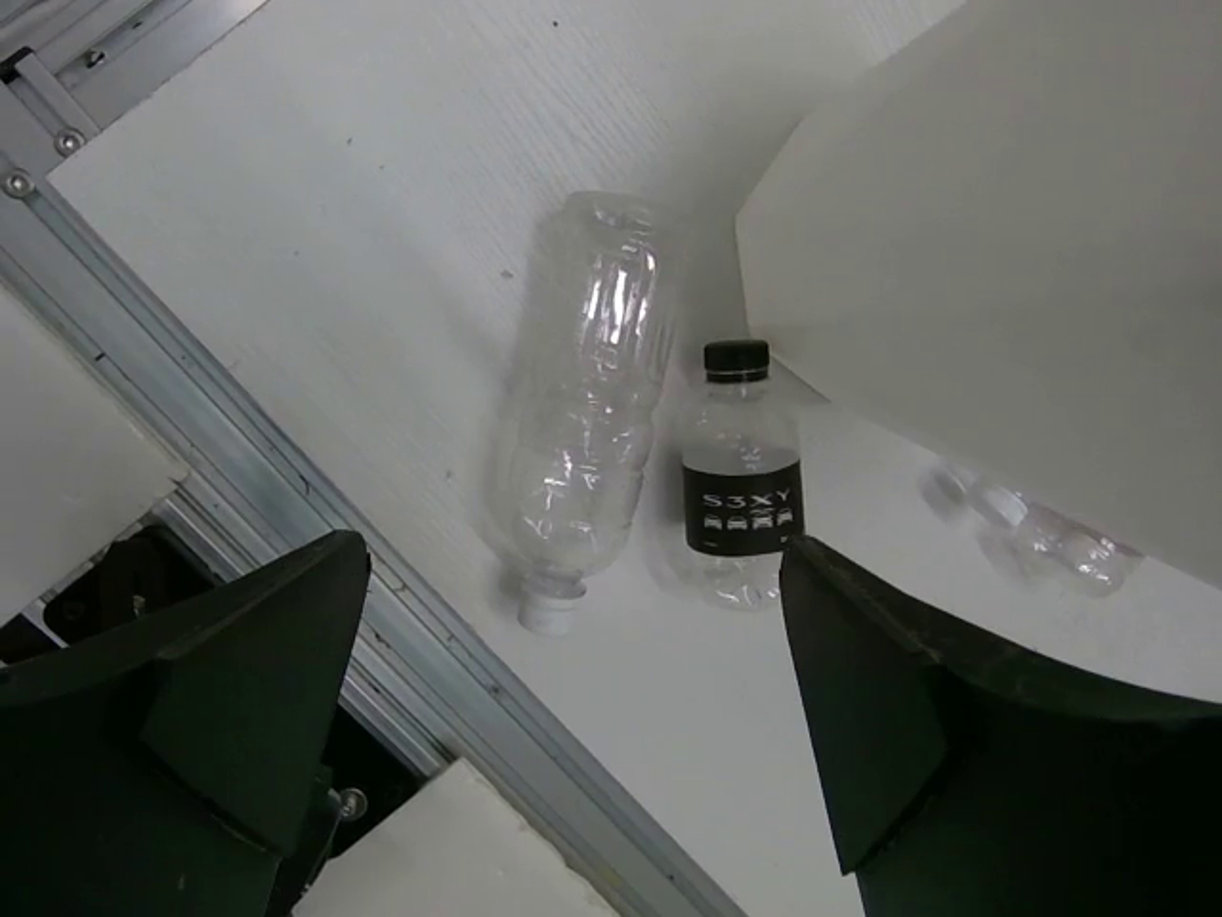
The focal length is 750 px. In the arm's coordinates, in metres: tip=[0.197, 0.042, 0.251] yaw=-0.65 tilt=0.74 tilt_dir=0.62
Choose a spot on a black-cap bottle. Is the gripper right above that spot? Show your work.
Black-cap bottle: pixel (739, 478)
Where the gripper would land: (467, 411)
Offset right in the picture ≈ 0.124 m
Offset up in the picture ≈ -0.030 m
Picture right, in the arm's axes = (cos(yaw), sin(yaw)) = (cos(-0.65), sin(-0.65)) = (0.796, -0.605)
Picture up, in the arm's axes = (-sin(yaw), cos(yaw)) = (0.605, 0.796)
Move = offset right × picture right + offset up × picture up = 0.124 × (0.796, -0.605) + (-0.030) × (0.605, 0.796) = (0.081, -0.099) m
Target = tip + move = (0.197, 0.042) + (0.081, -0.099) = (0.278, -0.057) m
Distance to move = √(0.081² + (-0.099)²) = 0.128 m
Lined up (within 0.02 m)? 0.128 ≥ 0.02, so no
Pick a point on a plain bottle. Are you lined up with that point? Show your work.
Plain bottle: pixel (579, 411)
Where the gripper would land: (467, 411)
Offset right in the picture ≈ 0.058 m
Offset up in the picture ≈ -0.002 m
Picture right, in the arm's axes = (cos(yaw), sin(yaw)) = (cos(-0.65), sin(-0.65)) = (0.796, -0.605)
Picture up, in the arm's axes = (-sin(yaw), cos(yaw)) = (0.605, 0.796)
Move = offset right × picture right + offset up × picture up = 0.058 × (0.796, -0.605) + (-0.002) × (0.605, 0.796) = (0.045, -0.037) m
Target = tip + move = (0.197, 0.042) + (0.045, -0.037) = (0.242, 0.005) m
Distance to move = √(0.045² + (-0.037)²) = 0.058 m
Lined up (within 0.02 m)? 0.058 ≥ 0.02, so no
